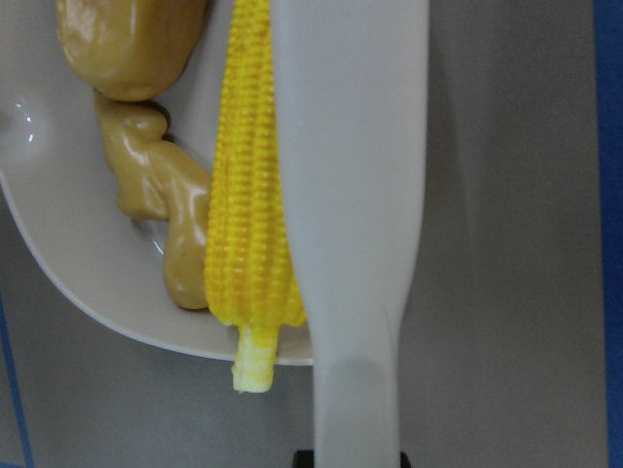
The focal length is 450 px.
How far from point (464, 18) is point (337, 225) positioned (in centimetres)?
12.4

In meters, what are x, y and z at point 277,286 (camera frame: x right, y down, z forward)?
(-0.013, 0.020, 0.171)

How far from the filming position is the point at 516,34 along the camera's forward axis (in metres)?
0.17

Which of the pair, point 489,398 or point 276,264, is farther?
point 489,398

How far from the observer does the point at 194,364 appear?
26.6 cm

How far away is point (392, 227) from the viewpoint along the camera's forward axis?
4.31 inches

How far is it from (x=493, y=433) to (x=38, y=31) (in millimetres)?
281

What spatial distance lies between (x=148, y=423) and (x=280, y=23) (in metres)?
0.27

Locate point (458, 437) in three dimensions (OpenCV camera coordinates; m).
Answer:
(0.067, 0.094, 0.207)

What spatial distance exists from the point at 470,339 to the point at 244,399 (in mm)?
130

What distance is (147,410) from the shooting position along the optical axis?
289 mm

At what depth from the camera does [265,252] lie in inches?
6.71

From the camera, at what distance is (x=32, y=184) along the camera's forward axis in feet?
0.72

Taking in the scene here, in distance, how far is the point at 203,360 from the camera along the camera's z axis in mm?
263

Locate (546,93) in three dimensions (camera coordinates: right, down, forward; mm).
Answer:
(90, -54, 173)

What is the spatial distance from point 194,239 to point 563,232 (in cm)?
16.1

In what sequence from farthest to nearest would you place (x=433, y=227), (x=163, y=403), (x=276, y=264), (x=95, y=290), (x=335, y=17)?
1. (x=163, y=403)
2. (x=95, y=290)
3. (x=433, y=227)
4. (x=276, y=264)
5. (x=335, y=17)

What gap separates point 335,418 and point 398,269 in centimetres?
4.2

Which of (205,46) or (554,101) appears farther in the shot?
(205,46)

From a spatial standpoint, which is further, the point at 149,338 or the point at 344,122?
the point at 149,338

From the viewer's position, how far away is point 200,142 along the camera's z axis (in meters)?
0.24

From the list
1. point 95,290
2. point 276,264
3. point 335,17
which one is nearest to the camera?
point 335,17

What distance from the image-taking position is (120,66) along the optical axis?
0.20 m
